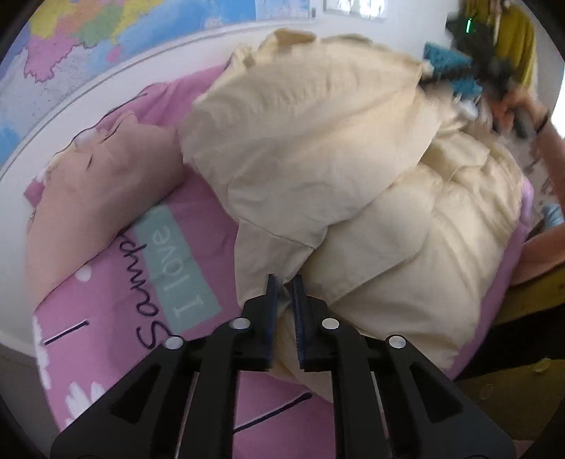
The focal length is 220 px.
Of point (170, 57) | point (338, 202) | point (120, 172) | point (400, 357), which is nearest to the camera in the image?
point (400, 357)

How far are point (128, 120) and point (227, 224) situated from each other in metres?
0.212

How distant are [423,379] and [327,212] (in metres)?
0.095

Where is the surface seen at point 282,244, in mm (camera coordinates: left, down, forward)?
(0, 9, 117)

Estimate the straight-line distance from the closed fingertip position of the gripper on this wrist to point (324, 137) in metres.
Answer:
0.099

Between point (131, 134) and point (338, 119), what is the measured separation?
0.241 meters

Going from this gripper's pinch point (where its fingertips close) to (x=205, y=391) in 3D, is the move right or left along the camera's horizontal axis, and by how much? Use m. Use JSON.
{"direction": "left", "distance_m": 0.020}

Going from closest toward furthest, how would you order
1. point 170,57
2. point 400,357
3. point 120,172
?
point 400,357 < point 120,172 < point 170,57

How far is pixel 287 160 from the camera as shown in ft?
0.427

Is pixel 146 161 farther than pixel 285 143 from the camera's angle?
Yes

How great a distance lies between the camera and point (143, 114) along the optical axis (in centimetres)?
29.0

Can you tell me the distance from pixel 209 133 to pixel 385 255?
157 millimetres

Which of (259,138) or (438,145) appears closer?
(259,138)

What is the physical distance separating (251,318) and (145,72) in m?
0.429

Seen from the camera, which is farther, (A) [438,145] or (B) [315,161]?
(A) [438,145]

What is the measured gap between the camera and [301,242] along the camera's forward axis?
11.5 centimetres

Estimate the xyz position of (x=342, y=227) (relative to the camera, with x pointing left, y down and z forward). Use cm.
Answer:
(-3.5, -0.1, 12.2)

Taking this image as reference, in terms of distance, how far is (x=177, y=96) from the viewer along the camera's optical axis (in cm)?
30.1

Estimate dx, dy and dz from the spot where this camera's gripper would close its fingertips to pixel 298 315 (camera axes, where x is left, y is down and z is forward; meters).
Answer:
(-0.007, 0.000, -0.048)

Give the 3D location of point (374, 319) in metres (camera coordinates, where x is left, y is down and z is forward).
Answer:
(-0.054, 0.053, 0.111)

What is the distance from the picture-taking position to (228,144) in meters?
0.147

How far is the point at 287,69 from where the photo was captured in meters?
0.145

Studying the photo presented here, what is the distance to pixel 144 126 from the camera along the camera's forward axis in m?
0.212

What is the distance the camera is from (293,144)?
0.431ft

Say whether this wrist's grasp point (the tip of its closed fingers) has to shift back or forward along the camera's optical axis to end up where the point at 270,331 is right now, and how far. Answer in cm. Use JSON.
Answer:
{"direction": "back", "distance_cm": 5.7}

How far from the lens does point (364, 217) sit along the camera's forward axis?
0.401 ft

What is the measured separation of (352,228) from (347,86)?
119 mm
